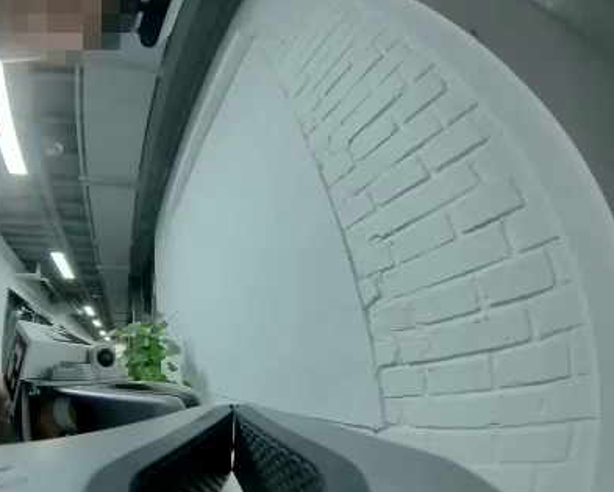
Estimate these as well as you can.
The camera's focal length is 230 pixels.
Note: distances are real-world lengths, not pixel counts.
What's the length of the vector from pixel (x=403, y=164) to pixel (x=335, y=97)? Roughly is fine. 30cm
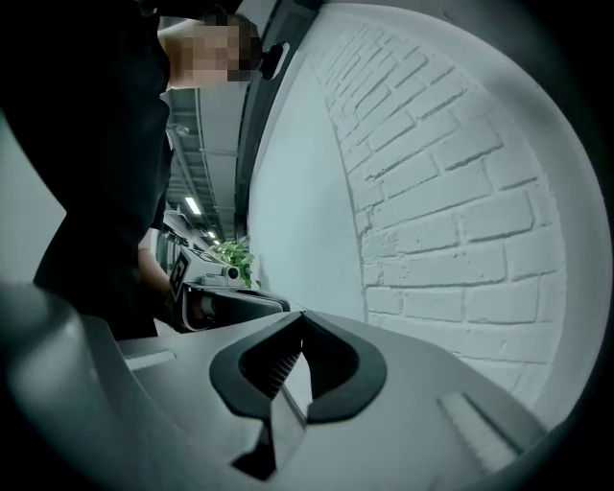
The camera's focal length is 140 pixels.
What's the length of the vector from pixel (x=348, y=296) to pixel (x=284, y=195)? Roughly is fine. 69cm
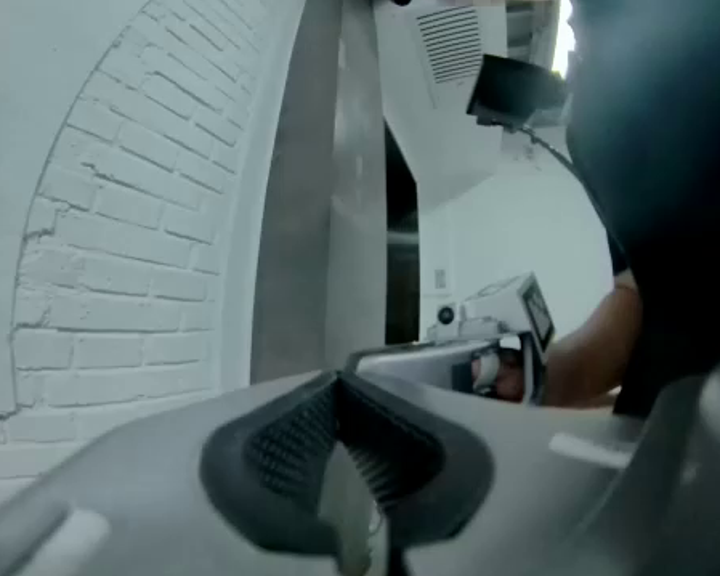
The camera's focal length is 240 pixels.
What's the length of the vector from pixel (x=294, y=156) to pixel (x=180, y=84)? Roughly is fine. 32cm
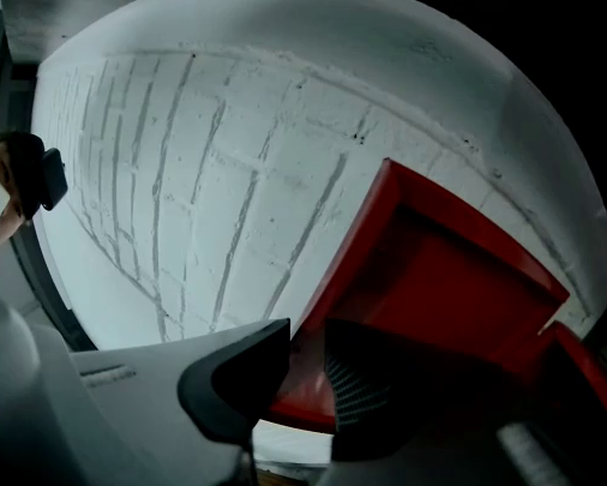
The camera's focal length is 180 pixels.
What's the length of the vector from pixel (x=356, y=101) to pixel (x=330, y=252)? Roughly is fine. 12cm
